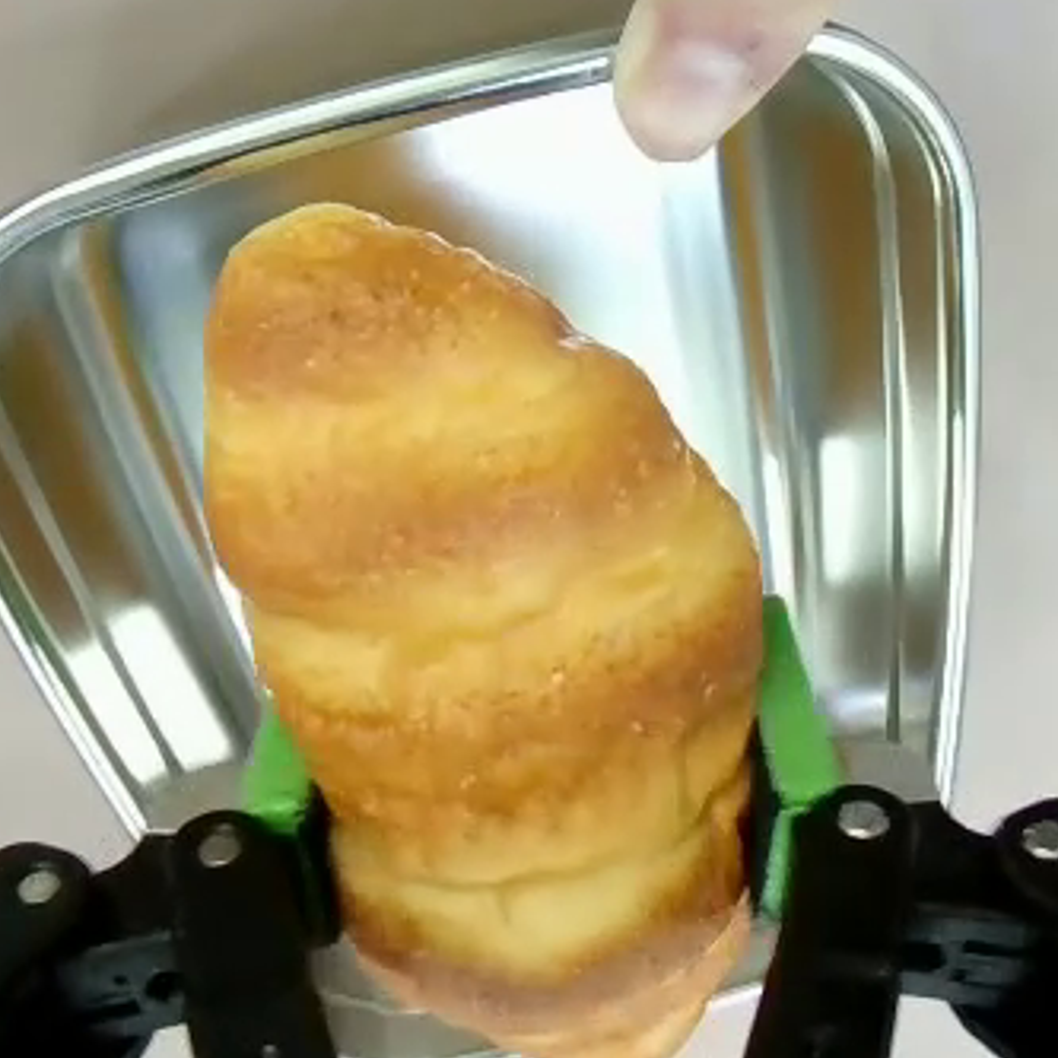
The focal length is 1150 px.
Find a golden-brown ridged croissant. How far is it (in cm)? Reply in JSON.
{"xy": [471, 598], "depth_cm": 10.4}
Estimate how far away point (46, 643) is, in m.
0.147
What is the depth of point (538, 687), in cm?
10.5
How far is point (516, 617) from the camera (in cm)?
10.5
